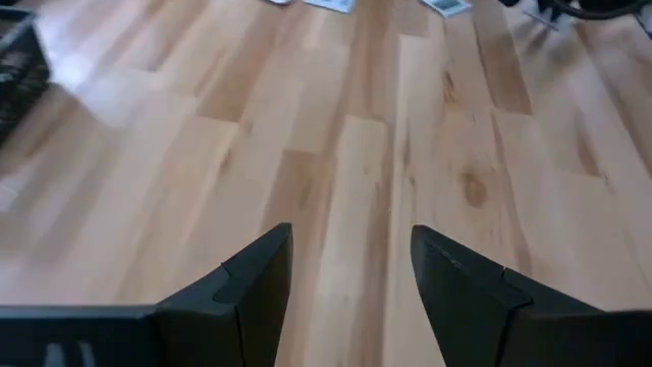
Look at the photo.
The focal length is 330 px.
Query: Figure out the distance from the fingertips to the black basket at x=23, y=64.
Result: roughly 30.4 cm
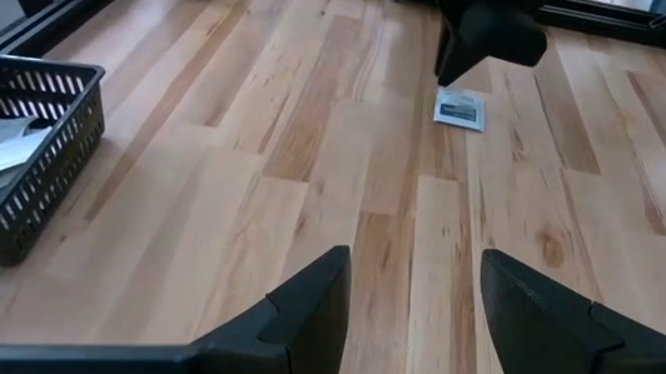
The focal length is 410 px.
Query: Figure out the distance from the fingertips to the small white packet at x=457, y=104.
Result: roughly 34.4 cm
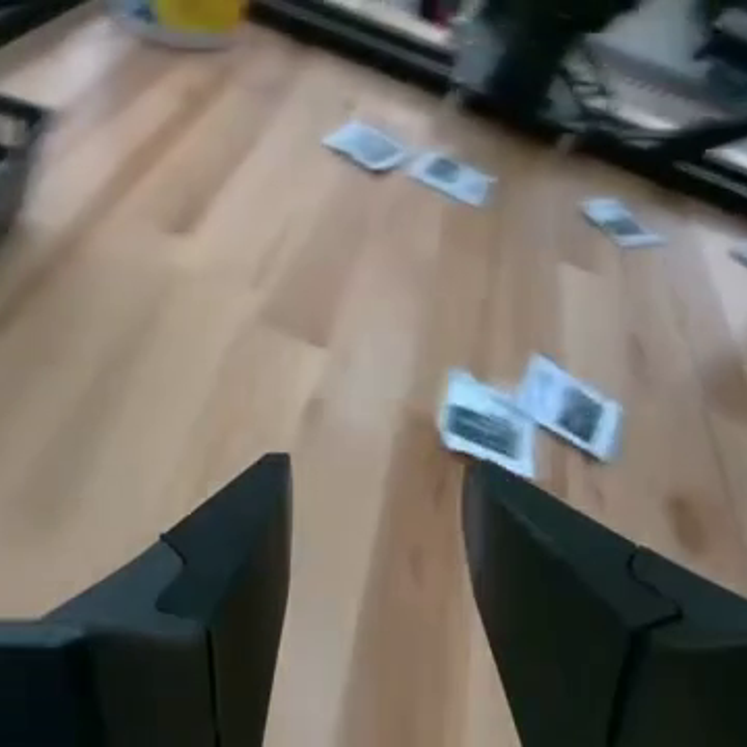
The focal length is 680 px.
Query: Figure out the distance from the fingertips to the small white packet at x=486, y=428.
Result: roughly 23.4 cm
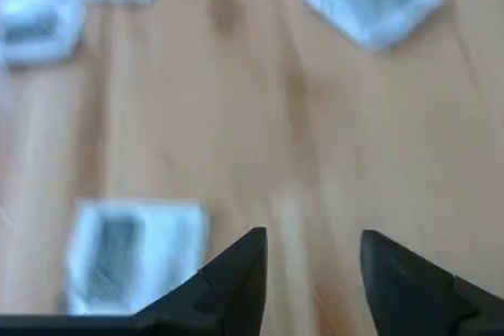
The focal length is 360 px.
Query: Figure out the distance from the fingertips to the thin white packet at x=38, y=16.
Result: roughly 22.1 cm
